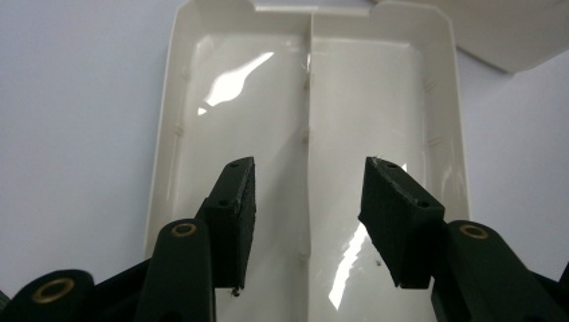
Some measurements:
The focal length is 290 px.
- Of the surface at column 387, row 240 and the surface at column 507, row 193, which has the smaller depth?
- The surface at column 387, row 240 is the nearer one.
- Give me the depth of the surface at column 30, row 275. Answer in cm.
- Roughly 17.8 cm.
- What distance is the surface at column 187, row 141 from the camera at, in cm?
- Somewhere near 19.4 cm.
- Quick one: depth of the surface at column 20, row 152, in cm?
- Close to 19.1 cm.
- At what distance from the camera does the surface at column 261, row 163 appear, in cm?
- Looks like 19.2 cm.
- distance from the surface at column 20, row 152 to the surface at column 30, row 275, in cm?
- Just about 7.9 cm.
